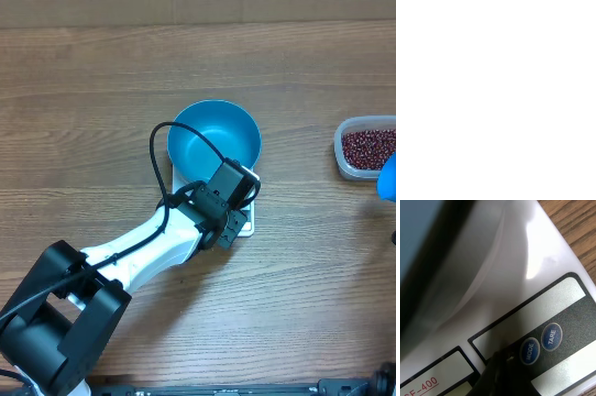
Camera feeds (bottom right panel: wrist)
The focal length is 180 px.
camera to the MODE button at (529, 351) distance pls 9.6 cm
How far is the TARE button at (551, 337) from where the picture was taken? 9.6 cm
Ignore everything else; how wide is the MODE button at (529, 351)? 1.0 cm
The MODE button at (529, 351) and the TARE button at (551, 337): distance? 1.4 cm
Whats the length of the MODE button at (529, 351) 1.5 cm
